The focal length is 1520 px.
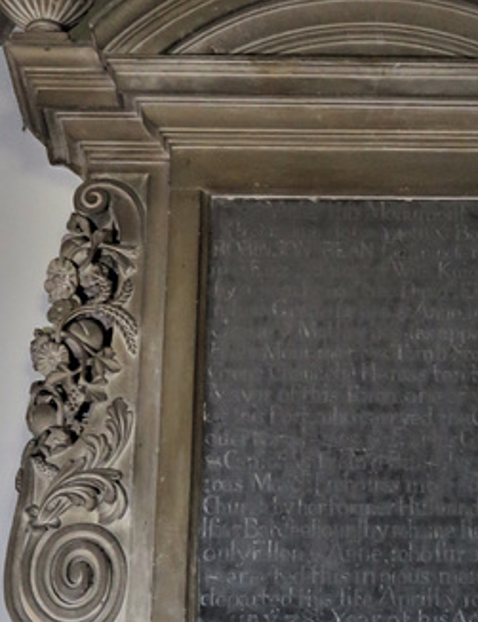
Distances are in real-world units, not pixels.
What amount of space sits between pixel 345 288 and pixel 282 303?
0.18m

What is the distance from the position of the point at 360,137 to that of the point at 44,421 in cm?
124

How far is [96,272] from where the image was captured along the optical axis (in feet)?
14.1

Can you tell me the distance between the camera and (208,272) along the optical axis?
14.2 ft

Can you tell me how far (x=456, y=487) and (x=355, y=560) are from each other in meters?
0.34

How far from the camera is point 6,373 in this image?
4.37 metres

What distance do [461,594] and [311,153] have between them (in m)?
1.40

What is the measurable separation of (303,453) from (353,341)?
36cm

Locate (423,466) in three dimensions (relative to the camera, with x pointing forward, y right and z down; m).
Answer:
(4.00, 0.49, 0.41)

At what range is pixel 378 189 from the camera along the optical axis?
4424mm

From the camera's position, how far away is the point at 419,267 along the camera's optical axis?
14.1 ft

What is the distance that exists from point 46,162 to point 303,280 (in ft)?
3.01

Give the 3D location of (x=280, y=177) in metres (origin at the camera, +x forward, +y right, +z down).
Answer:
(4.45, 0.12, -0.39)

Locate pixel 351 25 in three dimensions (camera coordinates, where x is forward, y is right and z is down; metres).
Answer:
(4.62, 0.34, -0.86)

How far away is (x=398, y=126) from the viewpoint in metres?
4.45

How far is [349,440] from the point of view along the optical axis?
4044 millimetres

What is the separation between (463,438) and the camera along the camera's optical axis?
13.2 feet

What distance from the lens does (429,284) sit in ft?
14.0
